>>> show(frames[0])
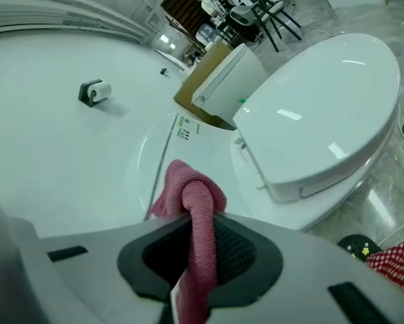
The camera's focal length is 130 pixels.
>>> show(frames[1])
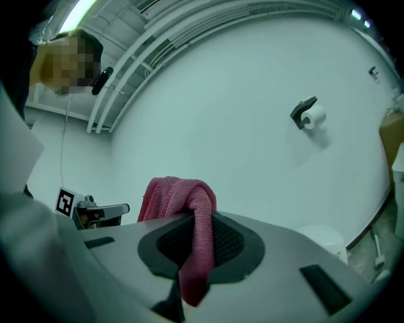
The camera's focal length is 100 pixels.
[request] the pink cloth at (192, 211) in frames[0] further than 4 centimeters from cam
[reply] Yes.
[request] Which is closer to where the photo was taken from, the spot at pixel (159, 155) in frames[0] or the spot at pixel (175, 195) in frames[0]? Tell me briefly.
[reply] The spot at pixel (175, 195) in frames[0] is nearer the lens.
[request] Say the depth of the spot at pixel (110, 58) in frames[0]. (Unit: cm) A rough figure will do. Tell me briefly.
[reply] The depth is 95 centimeters.
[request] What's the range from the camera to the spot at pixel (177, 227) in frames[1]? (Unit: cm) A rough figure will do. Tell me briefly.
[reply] 7 centimeters or so.
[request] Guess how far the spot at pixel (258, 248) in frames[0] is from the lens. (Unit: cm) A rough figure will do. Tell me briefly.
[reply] That's 6 centimeters.
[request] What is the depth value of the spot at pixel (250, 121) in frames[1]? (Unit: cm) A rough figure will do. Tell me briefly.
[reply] The camera is 50 centimeters from the spot at pixel (250, 121) in frames[1].
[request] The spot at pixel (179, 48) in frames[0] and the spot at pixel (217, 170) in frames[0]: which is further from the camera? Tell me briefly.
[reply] Farther: the spot at pixel (179, 48) in frames[0]
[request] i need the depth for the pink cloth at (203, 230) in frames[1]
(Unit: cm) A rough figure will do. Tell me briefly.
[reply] 9 centimeters from the camera.
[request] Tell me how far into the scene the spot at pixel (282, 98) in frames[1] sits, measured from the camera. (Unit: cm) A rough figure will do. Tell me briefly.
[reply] I'd estimate 41 centimeters.
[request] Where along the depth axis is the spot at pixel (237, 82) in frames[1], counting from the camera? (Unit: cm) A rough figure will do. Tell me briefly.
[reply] 55 centimeters, roughly.
